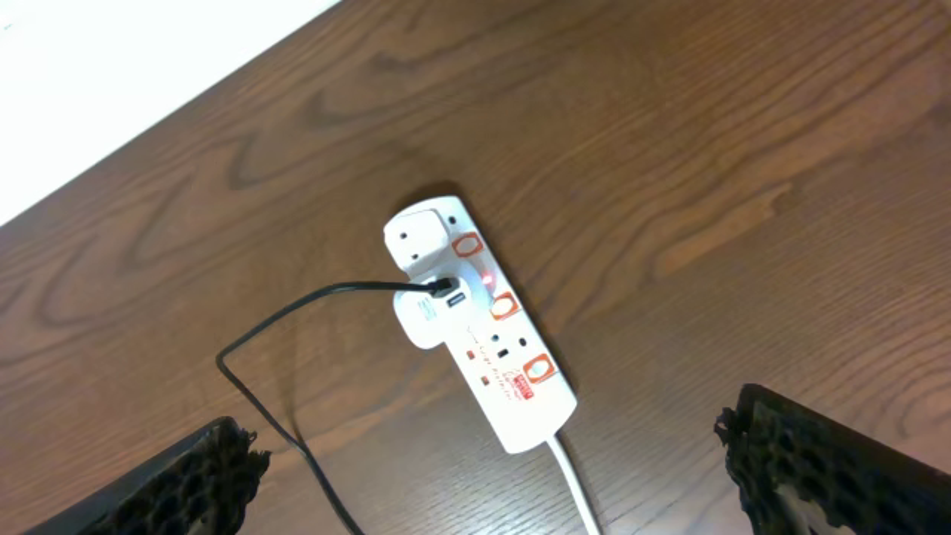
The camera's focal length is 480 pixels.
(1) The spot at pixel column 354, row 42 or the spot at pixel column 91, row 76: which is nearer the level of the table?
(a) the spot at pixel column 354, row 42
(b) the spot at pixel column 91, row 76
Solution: (a) the spot at pixel column 354, row 42
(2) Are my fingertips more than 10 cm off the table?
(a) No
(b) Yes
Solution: (b) Yes
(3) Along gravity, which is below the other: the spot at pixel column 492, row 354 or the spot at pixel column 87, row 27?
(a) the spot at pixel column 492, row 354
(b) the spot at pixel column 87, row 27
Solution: (a) the spot at pixel column 492, row 354
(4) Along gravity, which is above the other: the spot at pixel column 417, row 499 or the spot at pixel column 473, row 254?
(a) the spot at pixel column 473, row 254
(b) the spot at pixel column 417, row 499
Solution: (a) the spot at pixel column 473, row 254
